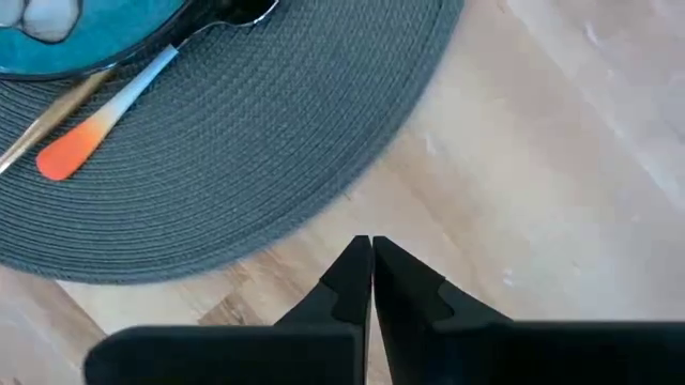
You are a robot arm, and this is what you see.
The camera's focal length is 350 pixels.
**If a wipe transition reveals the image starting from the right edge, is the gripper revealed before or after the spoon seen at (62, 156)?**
before

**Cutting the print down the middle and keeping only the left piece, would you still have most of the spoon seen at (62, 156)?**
yes

